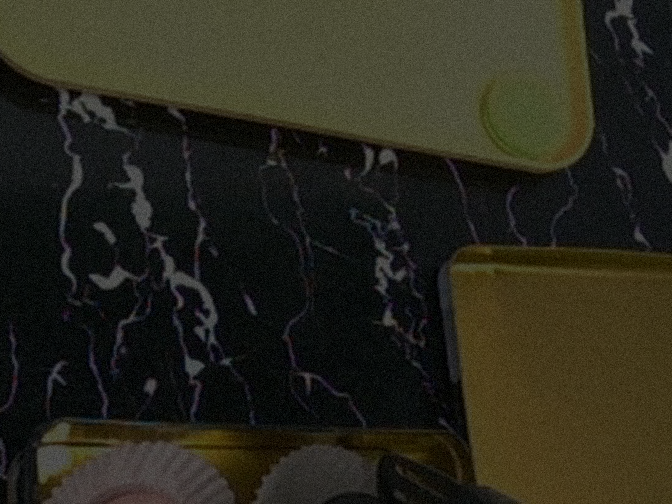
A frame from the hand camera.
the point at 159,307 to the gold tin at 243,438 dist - 75 mm
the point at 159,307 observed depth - 398 mm
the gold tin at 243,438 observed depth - 354 mm
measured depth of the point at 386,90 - 487 mm
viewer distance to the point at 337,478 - 373 mm
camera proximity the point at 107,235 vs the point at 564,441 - the point at 107,235
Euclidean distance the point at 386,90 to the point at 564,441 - 187 mm
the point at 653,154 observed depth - 555 mm
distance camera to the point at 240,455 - 370 mm
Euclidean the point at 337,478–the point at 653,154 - 282 mm
